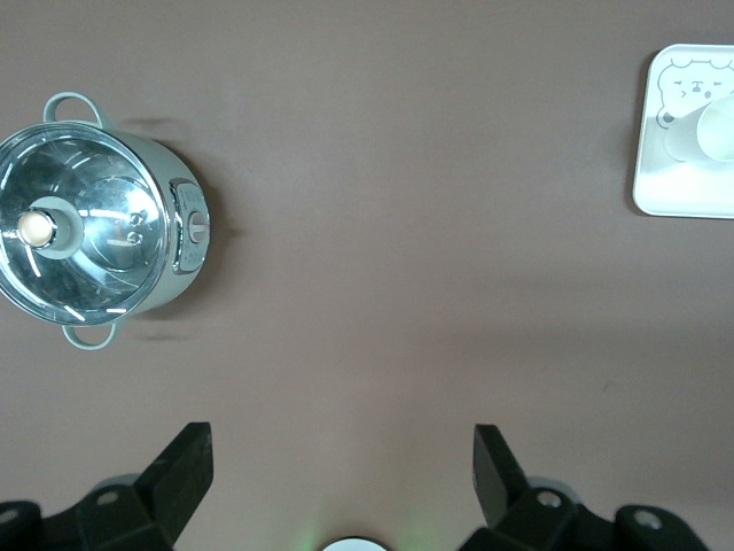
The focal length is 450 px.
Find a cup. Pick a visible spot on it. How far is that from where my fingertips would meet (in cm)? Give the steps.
Where the fingertips would meet: at (342, 448), depth ≈ 16.4 cm
Cup: at (702, 137), depth ≈ 52.0 cm
Ahead = object depth − fingertip depth = 52.0 − 16.4 = 35.6 cm
Right of the fingertips ≈ 40.2 cm
Down from the fingertips ≈ -23.1 cm
Straight-line distance = √(ahead² + right² + down²) = √(35.6² + 40.2² + (-23.1)²) = 58.5 cm
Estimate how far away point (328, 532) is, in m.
0.713
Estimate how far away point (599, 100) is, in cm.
59.9
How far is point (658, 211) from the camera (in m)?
0.608
